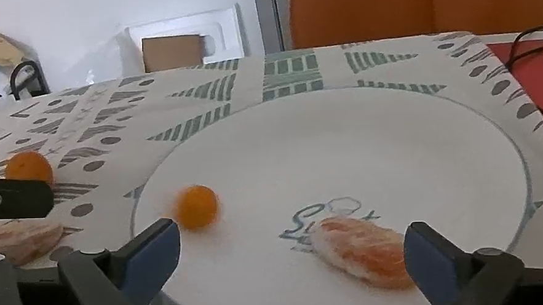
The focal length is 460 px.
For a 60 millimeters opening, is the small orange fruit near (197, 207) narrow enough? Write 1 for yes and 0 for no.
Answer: 1
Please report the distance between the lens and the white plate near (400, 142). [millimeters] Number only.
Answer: 287
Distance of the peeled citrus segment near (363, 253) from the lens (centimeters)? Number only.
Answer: 20.2
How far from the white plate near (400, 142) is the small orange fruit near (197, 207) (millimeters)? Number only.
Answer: 132
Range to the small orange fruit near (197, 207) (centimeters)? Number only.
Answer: 24.0
